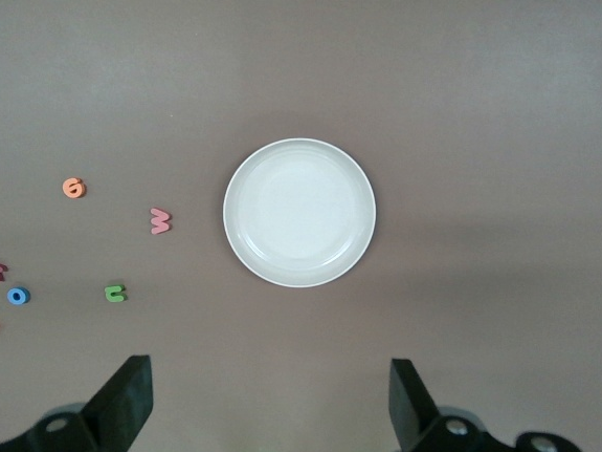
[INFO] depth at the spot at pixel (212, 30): 20in.
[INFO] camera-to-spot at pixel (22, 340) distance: 23in.
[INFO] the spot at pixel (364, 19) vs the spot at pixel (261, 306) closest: The spot at pixel (364, 19).
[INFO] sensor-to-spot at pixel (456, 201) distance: 22in.
